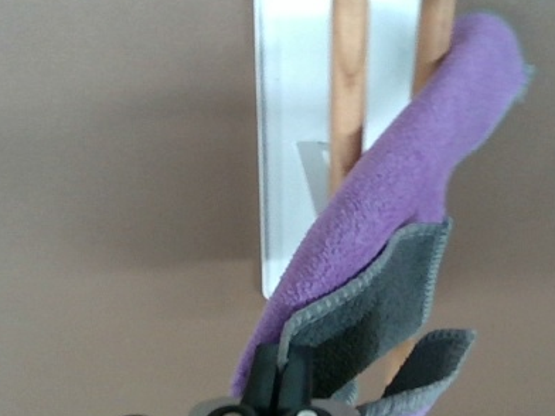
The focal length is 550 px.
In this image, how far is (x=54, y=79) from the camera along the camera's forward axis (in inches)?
13.24

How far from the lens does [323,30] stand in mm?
325

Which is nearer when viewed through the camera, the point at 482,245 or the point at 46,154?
the point at 46,154

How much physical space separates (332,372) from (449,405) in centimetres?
35.0

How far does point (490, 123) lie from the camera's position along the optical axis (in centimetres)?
22.8

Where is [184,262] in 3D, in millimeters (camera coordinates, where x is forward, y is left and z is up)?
(399, 66, -39)

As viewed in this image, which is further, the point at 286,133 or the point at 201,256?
the point at 201,256

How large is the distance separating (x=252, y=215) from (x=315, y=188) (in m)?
0.047

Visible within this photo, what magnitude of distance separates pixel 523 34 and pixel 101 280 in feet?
1.088

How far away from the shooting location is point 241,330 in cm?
42.9

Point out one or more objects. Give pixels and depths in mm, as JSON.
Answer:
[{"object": "towel", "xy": [404, 176], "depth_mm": 195}]

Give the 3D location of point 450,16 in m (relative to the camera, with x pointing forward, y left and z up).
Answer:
(0.228, -0.074, 0.082)

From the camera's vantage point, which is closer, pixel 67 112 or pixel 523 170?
pixel 67 112

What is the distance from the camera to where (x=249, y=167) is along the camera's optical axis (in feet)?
1.206

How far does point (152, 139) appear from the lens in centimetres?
35.6

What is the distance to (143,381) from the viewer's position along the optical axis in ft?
1.467

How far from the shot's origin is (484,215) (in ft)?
1.285

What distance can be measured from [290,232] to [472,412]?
250 mm
